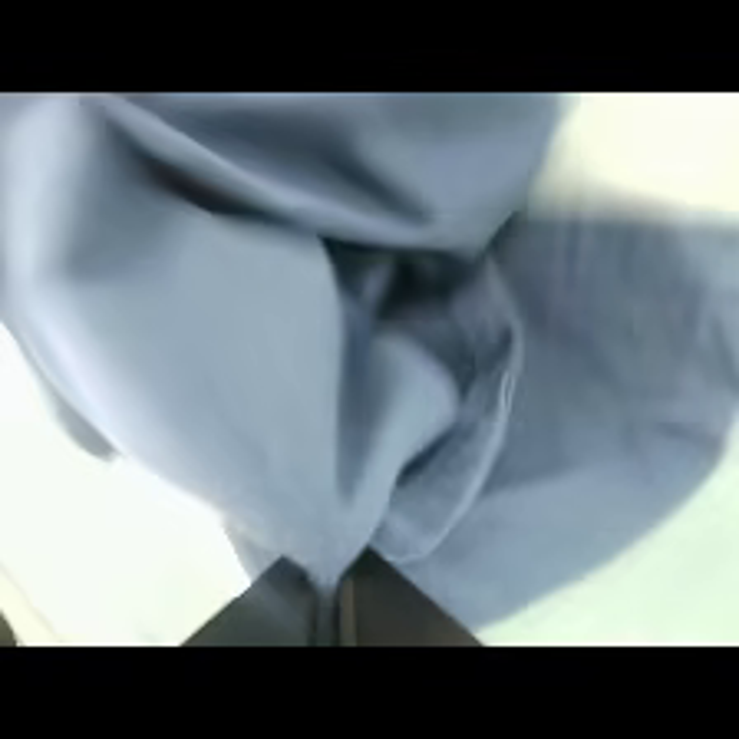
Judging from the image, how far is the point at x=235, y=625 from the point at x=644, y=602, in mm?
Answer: 195 mm
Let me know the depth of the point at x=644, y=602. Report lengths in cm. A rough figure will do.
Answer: 28 cm
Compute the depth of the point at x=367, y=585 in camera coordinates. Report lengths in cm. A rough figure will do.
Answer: 16 cm
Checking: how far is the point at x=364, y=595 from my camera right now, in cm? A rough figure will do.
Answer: 15 cm
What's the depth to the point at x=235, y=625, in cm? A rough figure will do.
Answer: 14 cm
